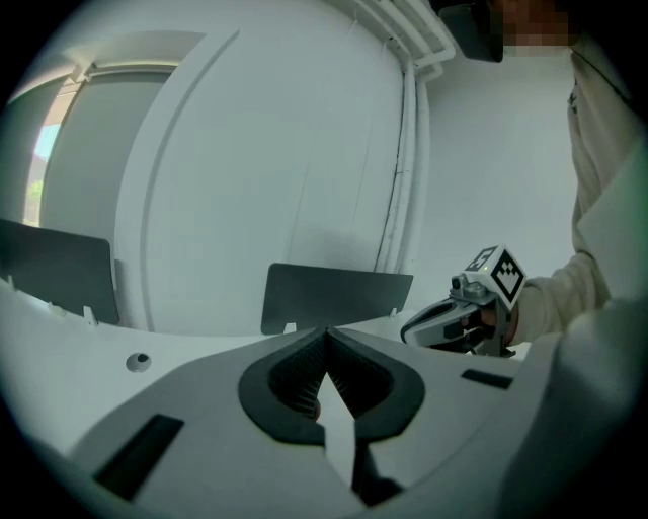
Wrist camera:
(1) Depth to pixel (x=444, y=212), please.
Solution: ~852 millimetres.
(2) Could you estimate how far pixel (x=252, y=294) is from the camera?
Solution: ~482 millimetres.
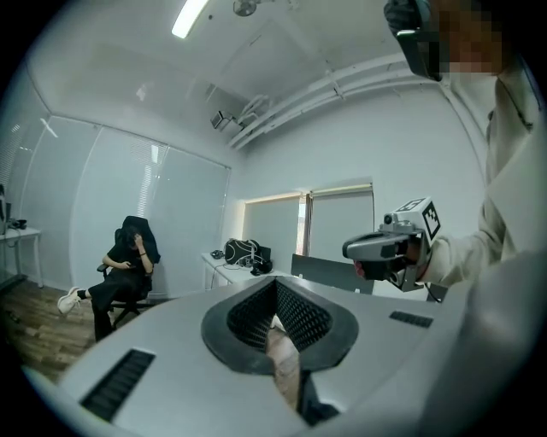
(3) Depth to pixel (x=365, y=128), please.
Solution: ~1051 millimetres.
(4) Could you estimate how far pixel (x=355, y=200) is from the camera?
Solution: ~1210 millimetres.
